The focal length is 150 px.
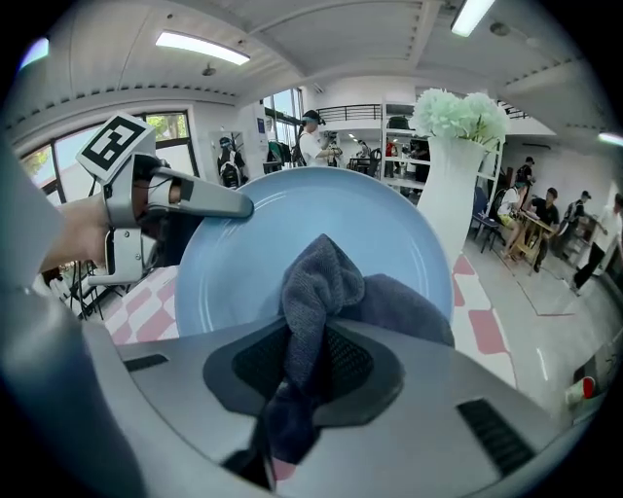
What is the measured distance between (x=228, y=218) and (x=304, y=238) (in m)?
0.089

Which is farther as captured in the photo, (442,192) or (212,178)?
(212,178)

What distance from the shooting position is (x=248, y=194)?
159 millimetres

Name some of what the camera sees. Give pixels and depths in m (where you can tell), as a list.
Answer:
- plate [243,262]: 0.144 m
- cloth [326,302]

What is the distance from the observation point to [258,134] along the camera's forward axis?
136.07 inches

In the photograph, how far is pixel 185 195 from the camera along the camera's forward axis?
0.104 meters

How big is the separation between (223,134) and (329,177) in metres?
3.381

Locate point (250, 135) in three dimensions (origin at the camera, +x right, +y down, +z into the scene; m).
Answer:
(-1.544, -2.903, 3.240)

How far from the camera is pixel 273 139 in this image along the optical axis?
428.0cm

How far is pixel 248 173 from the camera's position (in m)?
3.333

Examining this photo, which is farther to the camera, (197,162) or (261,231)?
(197,162)

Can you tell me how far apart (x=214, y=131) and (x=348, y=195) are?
131.93 inches

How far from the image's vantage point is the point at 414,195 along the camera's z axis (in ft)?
8.277

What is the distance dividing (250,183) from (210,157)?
3227mm

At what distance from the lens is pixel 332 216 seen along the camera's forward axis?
0.173 metres

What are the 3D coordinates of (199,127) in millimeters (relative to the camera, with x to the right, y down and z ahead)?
(-2207, -2355, 2070)

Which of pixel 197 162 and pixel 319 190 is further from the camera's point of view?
pixel 197 162

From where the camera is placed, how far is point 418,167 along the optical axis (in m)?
2.277
